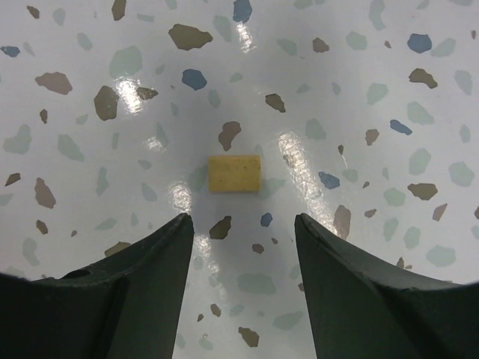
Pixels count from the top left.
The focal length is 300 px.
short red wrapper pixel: Can't see any short red wrapper
width across the small tan eraser block: 0.9 inches
